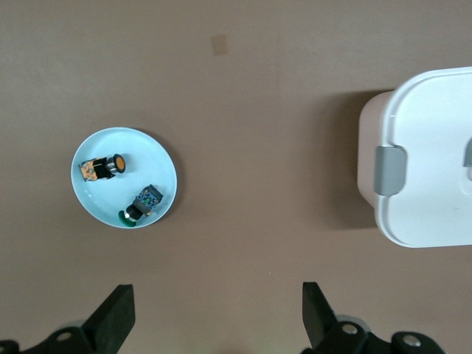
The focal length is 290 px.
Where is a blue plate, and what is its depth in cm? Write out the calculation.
Position in the image: (150, 165)
Edge pixels: (71, 178), (176, 178)
Size in the image = 176 − 71 = 105 px
Actual size ≈ 18.5 cm
Distance from the camera = focal length × actual size / size in the image = 290 × 18.5 / 105 = 51.1 cm
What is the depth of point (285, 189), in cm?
52.9
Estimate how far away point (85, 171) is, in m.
0.487
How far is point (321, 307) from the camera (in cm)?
12.0
